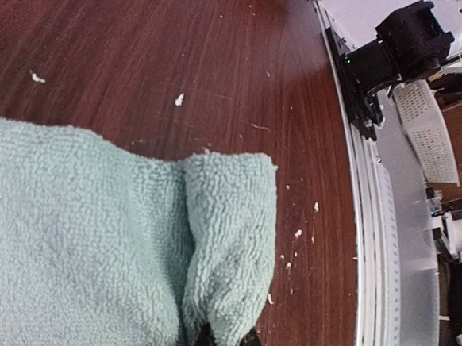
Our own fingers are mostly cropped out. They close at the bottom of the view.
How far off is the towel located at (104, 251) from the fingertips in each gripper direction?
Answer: The towel is 3.8 centimeters left, 4.1 centimeters up and 0.2 centimeters back.
